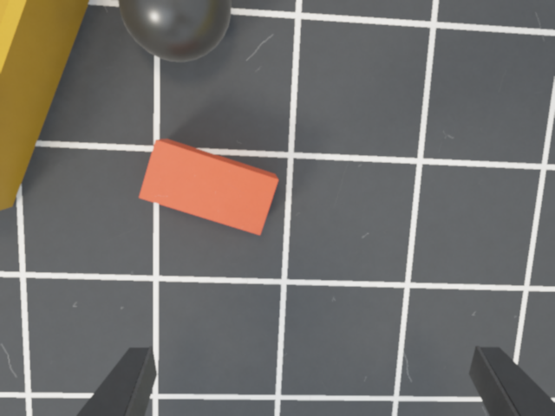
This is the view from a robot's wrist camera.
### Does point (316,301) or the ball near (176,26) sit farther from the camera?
point (316,301)

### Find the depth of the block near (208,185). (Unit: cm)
about 17 cm

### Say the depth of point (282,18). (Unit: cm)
about 18 cm

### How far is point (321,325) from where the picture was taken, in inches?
about 8 in

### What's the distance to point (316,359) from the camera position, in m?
about 0.21 m

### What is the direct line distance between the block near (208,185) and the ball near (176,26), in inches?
about 2 in

